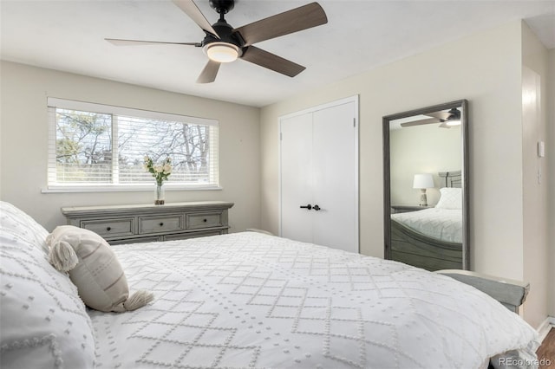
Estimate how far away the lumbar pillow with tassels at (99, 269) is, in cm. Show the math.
Edge pixels: (56, 227), (129, 311)
Actual span ≈ 38.2 cm
Span in the image = √((129 - 56)² + (311 - 227)²) = 111 px
Focal length ≈ 300 px
Distance = focal length · actual span / span in the image = 300 · 38.2 / 111 = 103.2 cm
